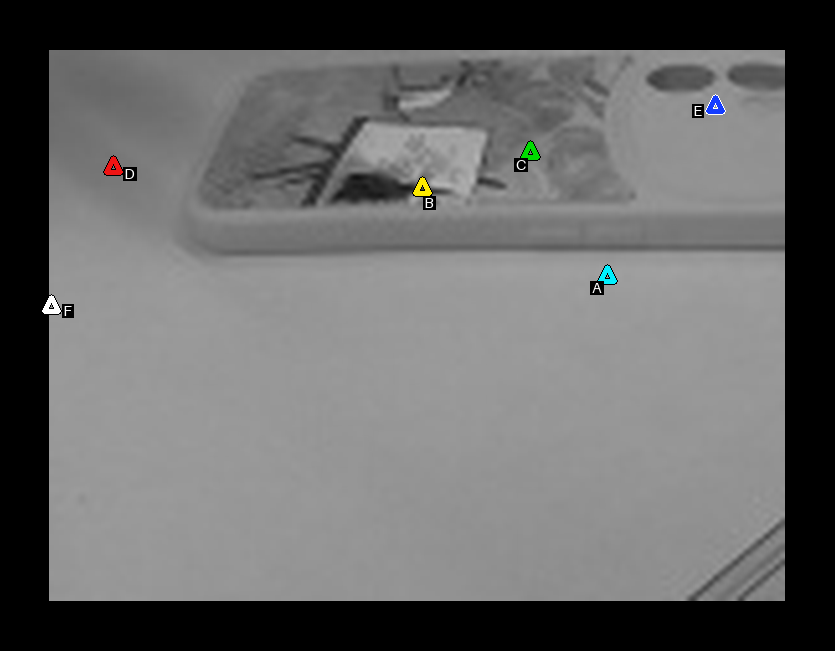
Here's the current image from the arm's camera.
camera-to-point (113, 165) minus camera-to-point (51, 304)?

1.9 in

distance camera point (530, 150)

11.5 in

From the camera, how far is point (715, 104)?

11.8 in

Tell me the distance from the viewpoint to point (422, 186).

11.3 in

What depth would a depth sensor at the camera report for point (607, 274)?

10.5 in

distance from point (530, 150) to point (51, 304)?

5.1 in

